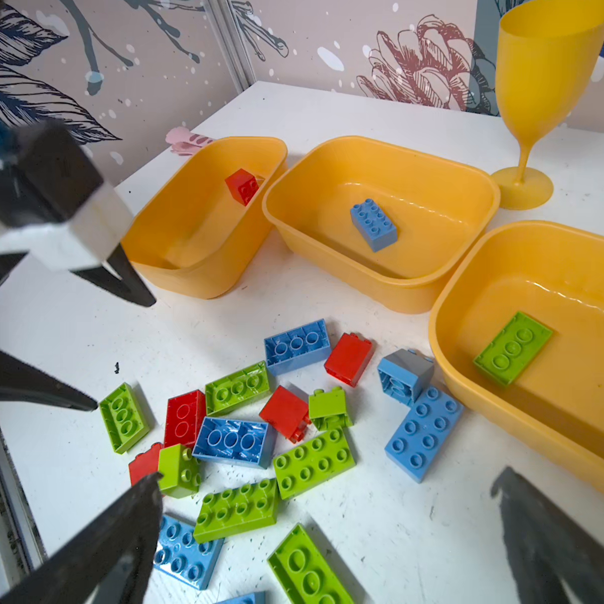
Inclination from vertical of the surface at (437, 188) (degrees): 9
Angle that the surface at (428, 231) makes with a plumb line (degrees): 89
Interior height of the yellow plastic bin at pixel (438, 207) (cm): 6.2
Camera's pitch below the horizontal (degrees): 49
